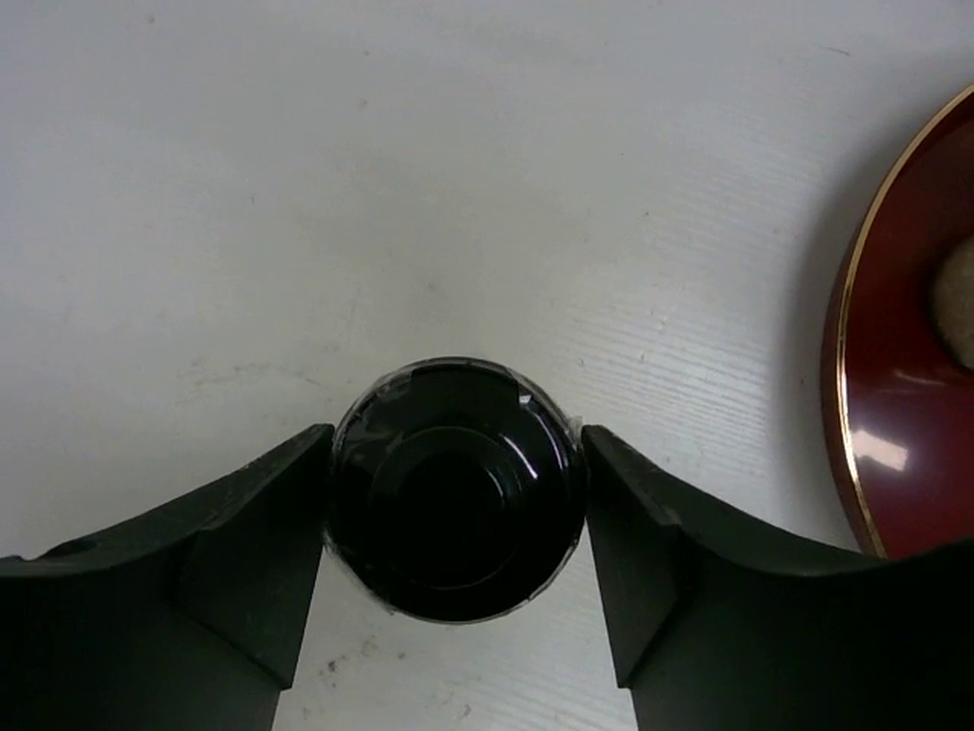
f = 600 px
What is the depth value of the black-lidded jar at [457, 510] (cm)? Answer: roughly 11.9 centimeters
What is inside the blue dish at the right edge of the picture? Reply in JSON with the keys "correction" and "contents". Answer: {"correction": "The dish at the right edge is dark red with a gold rim, not blue.", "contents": "a roundish, brownish object, only partly in view"}
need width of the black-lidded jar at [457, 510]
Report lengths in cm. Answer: roughly 5.5 centimeters
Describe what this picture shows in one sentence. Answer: Two black gripper fingers hold a round, shiny black object with a clear edge above a scuffed whitish surface, with part of a dark red, gold-rimmed dish holding a roundish brownish object at the right.
